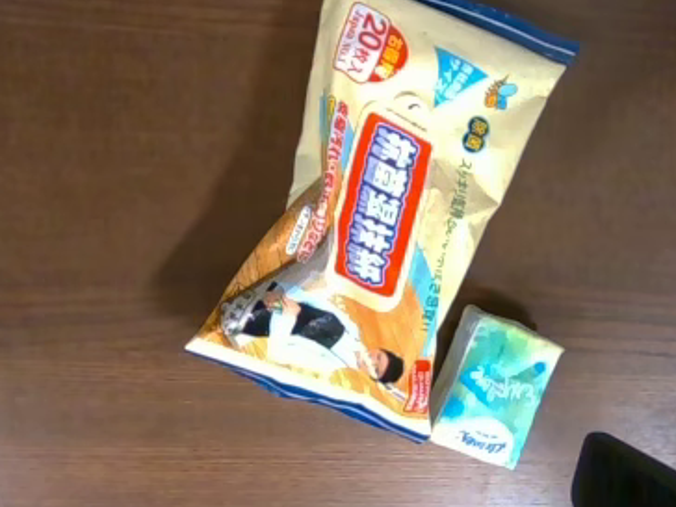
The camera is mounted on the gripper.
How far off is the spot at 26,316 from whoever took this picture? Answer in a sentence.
Seen from the camera, the spot at 26,316 lies at a depth of 31.0 centimetres.

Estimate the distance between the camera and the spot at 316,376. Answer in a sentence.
The spot at 316,376 lies at roughly 30.0 centimetres from the camera.

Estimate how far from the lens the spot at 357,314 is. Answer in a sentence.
In camera coordinates, the spot at 357,314 has a depth of 28.9 centimetres.

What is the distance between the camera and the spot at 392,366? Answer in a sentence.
The distance between the camera and the spot at 392,366 comes out to 30.0 centimetres.

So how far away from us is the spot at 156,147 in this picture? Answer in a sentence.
The spot at 156,147 lies at roughly 31.4 centimetres from the camera.

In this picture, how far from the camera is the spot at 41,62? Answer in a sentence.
From the lens, the spot at 41,62 is about 30.0 centimetres away.

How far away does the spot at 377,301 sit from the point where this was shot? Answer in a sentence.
Measured from the camera, the spot at 377,301 is 29.9 centimetres away.

